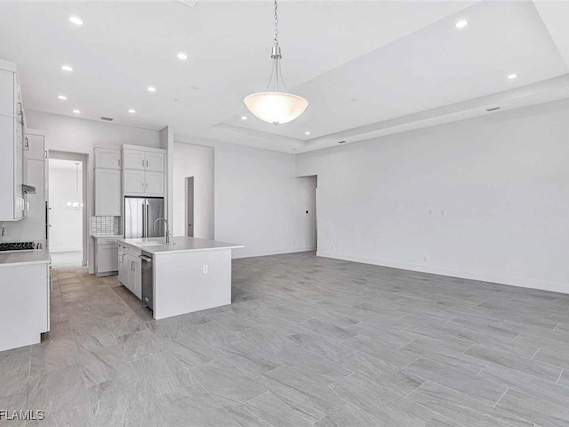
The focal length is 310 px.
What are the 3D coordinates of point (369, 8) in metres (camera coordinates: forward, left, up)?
(2.85, -0.79, 1.89)

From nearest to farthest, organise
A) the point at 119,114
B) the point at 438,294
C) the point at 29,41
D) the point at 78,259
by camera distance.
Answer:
the point at 29,41 → the point at 438,294 → the point at 119,114 → the point at 78,259

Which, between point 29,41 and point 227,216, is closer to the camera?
point 29,41

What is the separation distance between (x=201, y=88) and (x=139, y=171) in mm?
2841

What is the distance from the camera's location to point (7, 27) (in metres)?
3.36

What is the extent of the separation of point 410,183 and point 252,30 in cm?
536

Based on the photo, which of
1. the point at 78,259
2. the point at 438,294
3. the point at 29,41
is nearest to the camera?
the point at 29,41

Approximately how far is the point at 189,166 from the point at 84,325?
6.65 metres

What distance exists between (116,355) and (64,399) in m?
0.70

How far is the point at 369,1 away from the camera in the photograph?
109 inches

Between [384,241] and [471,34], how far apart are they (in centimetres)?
517

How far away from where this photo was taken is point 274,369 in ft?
8.99

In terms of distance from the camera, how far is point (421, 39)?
140 inches

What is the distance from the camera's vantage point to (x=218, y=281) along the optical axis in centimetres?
456

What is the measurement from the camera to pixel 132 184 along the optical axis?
22.1 ft

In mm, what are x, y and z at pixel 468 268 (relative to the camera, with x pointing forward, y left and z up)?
(6268, -3775, -1128)

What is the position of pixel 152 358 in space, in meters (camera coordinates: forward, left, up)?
(2.97, 1.24, -1.36)

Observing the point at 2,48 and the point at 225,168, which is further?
the point at 225,168

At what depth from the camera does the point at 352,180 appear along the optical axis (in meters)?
8.64

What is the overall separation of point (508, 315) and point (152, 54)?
5637 mm

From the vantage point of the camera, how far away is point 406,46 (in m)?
3.72

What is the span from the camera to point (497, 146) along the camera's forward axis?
586 cm
